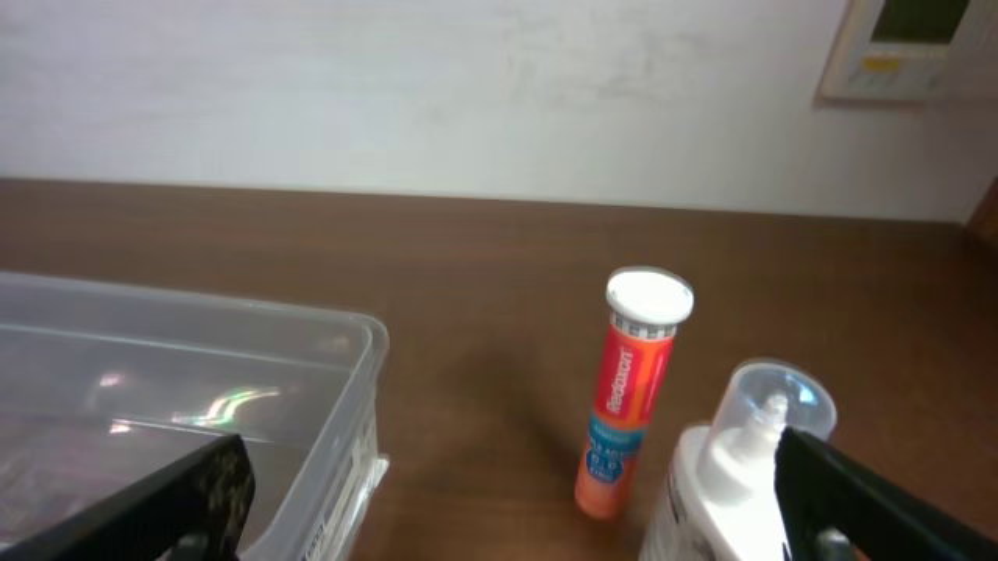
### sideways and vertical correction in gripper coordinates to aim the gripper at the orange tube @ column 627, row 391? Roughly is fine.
right 6 centimeters and down 6 centimeters

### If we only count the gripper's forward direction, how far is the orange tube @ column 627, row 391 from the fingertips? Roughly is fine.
roughly 10 centimeters

